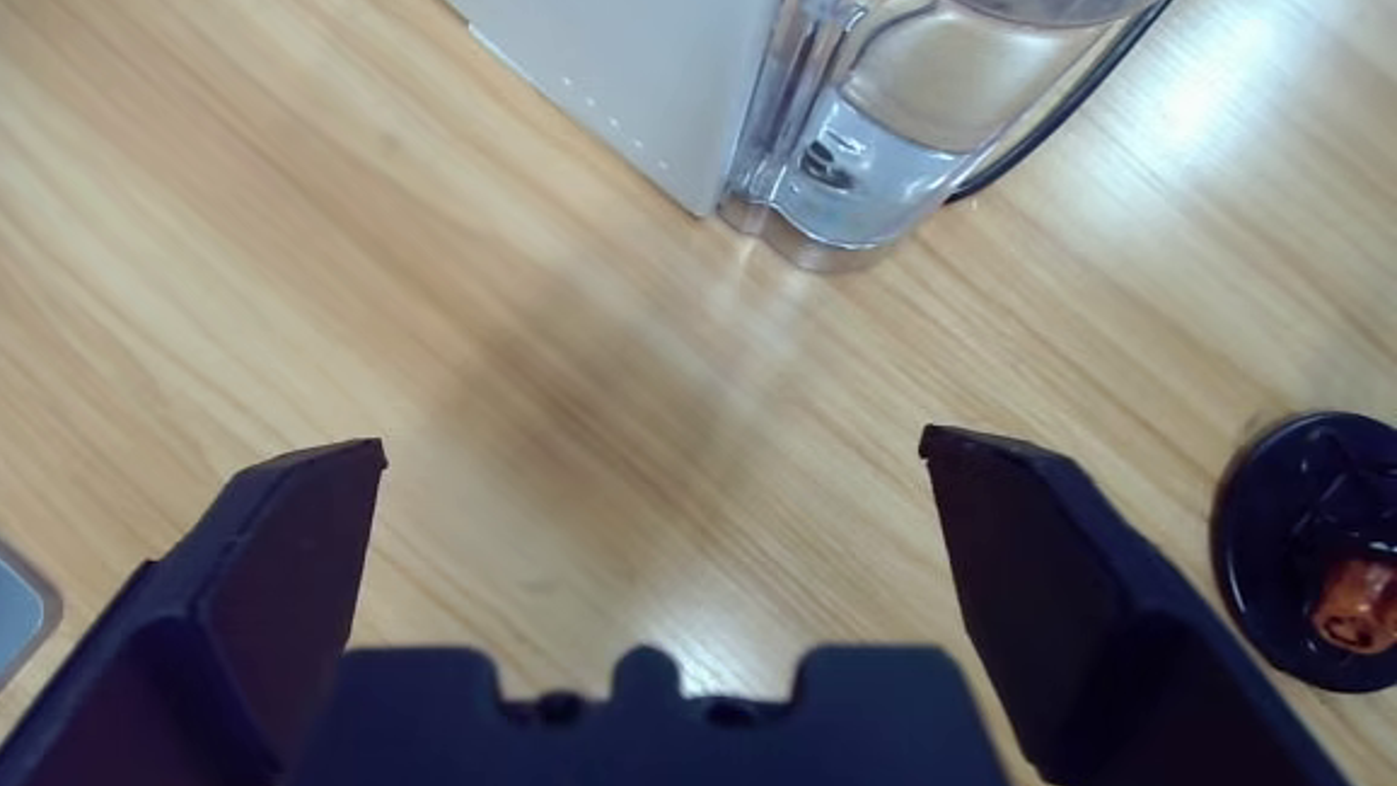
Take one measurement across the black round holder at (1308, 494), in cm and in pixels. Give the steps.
Physical size ≈ 10.3 cm
Edges: (1303, 417), (1303, 680)
Apparent size = 680 - 417 = 263 px
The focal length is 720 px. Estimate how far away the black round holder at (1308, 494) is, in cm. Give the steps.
Distance from the camera = focal length × physical size / apparent size = 720 × 10.3 / 263 = 28.2 cm
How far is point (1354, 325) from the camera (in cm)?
29.4
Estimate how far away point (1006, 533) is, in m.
0.097
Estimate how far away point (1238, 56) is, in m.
0.303
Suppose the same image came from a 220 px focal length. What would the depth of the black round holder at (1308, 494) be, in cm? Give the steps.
Distance from the camera = focal length × physical size / apparent size = 220 × 10.3 / 263 = 8.6 cm
